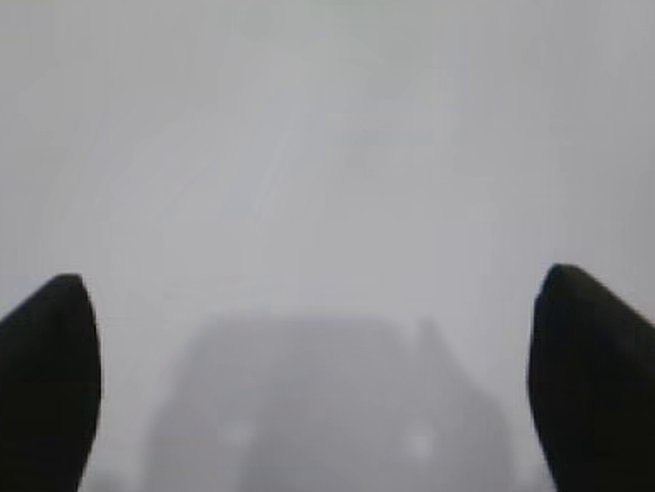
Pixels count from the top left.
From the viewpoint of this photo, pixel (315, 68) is 31.0 centimeters away.
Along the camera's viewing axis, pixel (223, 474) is 24.7 centimeters out.
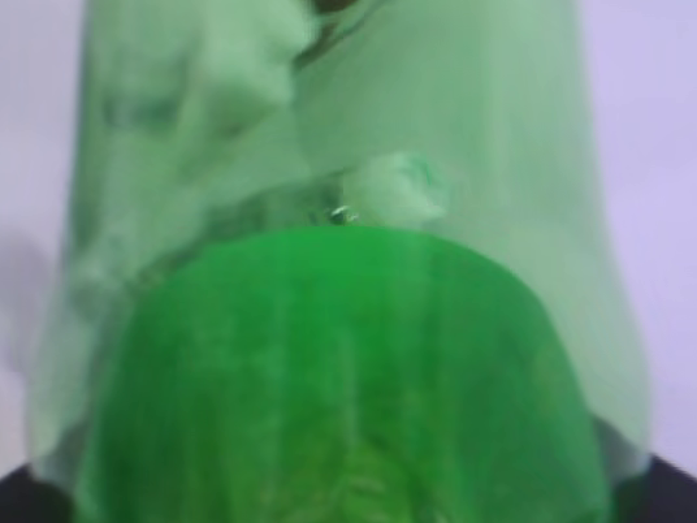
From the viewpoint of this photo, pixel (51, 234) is 36.5 centimeters away.
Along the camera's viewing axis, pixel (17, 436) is 31.3 centimeters out.
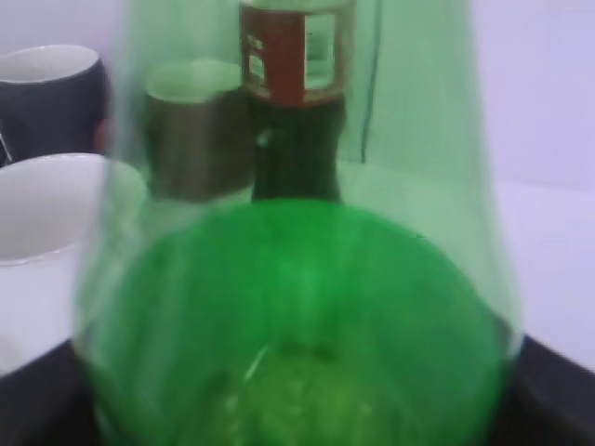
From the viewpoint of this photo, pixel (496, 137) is 35.3 centimeters away.
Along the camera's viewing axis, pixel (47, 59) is 33.3 centimeters out.
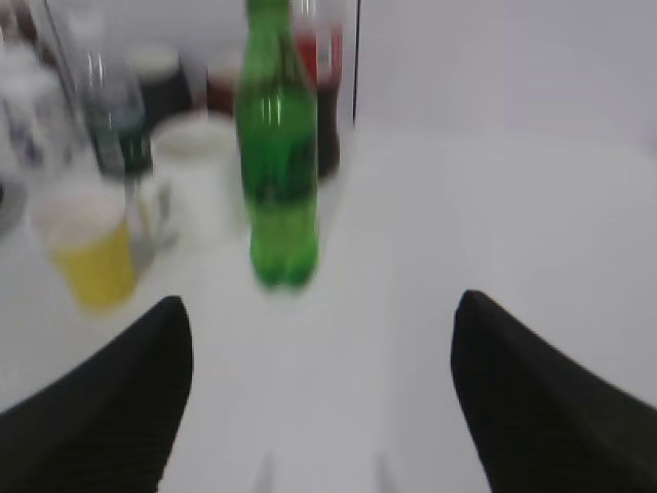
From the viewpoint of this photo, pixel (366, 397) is 36.5 centimeters away.
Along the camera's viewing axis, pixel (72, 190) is 42.2 centimeters out.
